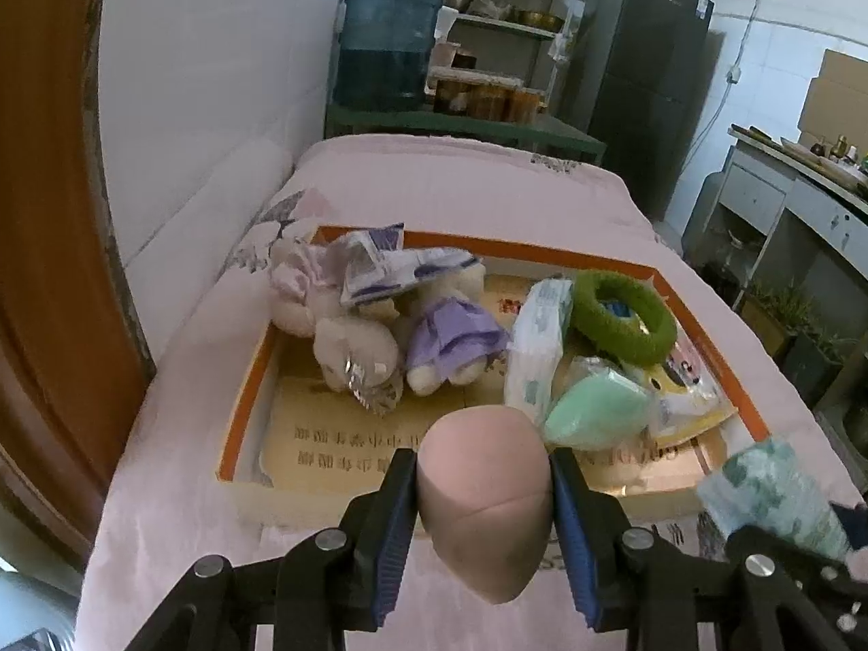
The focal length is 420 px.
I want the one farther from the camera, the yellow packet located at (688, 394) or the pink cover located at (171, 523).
The yellow packet.
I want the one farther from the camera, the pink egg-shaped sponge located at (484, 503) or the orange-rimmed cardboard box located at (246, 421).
The orange-rimmed cardboard box.
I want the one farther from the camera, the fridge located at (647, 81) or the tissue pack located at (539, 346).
The fridge.
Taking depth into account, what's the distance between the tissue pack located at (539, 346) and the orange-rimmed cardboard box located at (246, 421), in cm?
14.0cm.
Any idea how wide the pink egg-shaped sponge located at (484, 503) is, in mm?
34mm.
